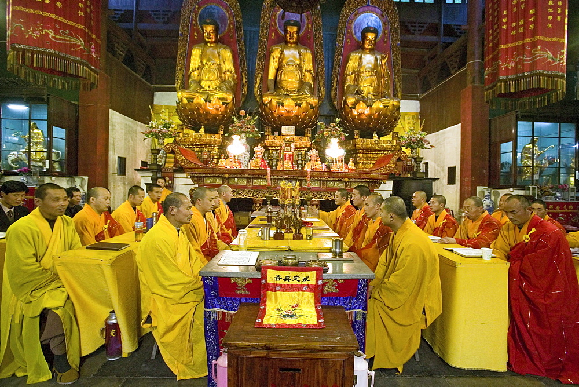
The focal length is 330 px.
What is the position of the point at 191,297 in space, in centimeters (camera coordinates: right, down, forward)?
(-74, 78, 249)

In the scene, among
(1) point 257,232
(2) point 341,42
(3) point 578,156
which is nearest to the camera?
(1) point 257,232

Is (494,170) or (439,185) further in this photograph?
(439,185)

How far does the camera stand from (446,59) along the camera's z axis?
984 cm

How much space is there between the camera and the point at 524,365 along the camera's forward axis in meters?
2.62

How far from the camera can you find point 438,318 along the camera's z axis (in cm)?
290

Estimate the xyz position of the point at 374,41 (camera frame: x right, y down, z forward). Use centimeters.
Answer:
(256, -458, 998)

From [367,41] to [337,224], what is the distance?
22.5 feet

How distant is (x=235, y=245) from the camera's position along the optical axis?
304 centimetres

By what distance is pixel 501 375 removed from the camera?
260 centimetres

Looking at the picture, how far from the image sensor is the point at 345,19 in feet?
34.4

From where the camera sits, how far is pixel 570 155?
8.55 meters

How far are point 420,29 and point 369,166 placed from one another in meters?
5.77

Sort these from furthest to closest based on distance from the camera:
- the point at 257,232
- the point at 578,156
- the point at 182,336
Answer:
the point at 578,156
the point at 257,232
the point at 182,336

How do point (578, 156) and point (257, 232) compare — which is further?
point (578, 156)

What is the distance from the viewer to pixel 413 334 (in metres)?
2.58

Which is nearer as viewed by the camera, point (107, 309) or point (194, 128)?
point (107, 309)

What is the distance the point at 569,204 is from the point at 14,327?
28.8 feet

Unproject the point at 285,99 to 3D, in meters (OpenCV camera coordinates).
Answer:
(-0.12, -2.62, 9.29)

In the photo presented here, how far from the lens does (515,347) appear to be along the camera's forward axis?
8.84 feet

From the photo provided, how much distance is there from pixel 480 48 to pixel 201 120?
7540mm

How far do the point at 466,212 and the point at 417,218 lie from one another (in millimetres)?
1099

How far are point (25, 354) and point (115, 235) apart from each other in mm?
1823
